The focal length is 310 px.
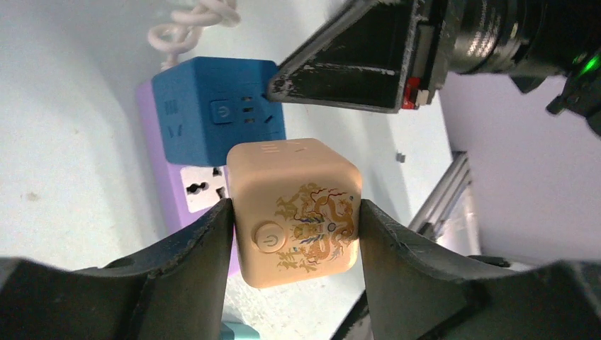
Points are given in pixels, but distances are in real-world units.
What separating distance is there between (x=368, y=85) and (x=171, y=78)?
0.379 feet

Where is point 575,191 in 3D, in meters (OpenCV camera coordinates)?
(0.511, 0.039, 0.565)

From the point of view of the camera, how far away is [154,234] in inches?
9.16

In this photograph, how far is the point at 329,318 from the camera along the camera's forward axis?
1.251 ft

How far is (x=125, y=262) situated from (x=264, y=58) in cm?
25.6

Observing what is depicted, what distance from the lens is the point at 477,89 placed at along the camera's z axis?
0.573 meters

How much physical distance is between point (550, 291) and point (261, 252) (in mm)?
103

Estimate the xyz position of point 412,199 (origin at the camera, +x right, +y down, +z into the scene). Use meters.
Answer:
(0.186, 0.049, 0.515)

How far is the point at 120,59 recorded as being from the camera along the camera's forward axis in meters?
0.212

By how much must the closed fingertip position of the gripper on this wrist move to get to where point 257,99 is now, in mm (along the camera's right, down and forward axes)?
(-25, -60, 33)

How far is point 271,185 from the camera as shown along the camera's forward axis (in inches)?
4.93

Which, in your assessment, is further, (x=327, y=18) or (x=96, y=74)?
(x=327, y=18)

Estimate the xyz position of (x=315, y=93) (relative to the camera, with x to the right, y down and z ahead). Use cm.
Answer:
(0.8, -4.7, 18.4)

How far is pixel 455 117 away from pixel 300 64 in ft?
1.830

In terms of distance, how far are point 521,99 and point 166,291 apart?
646 millimetres

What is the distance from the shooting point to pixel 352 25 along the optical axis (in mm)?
170

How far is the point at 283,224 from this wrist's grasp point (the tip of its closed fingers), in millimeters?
22

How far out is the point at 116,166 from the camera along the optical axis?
0.214m

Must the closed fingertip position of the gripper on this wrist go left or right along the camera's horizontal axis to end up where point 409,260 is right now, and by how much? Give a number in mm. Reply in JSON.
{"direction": "right", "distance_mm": 30}

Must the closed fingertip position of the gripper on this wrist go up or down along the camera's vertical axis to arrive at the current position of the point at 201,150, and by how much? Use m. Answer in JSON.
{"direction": "up", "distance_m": 0.029}

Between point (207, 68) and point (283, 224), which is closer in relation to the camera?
point (283, 224)

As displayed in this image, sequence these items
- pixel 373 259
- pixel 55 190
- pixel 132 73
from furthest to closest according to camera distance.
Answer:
pixel 132 73
pixel 55 190
pixel 373 259

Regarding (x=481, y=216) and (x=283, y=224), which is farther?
(x=481, y=216)

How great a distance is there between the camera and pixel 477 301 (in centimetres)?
5.1

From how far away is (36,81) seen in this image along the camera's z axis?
0.599 feet

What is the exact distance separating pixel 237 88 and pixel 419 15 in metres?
0.108

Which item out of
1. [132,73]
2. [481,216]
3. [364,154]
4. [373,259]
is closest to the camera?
[373,259]
